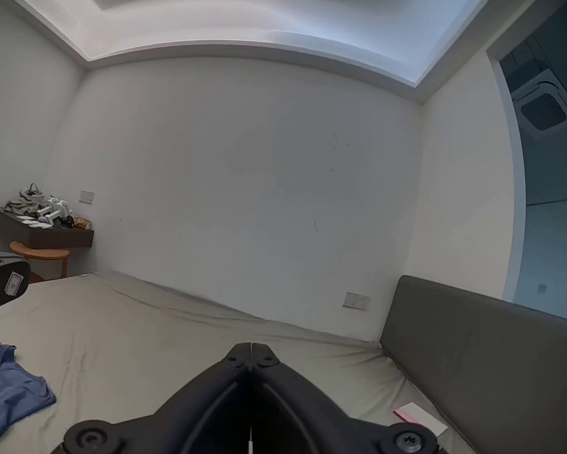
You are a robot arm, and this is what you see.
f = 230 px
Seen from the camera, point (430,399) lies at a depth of 0.7 m.
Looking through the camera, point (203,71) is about 1.5 m away.
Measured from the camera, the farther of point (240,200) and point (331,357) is point (240,200).
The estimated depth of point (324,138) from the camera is 1.5 m.
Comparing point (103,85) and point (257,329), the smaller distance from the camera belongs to point (257,329).
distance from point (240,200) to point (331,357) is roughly 1.1 m
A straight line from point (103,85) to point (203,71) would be 1.1 m long.
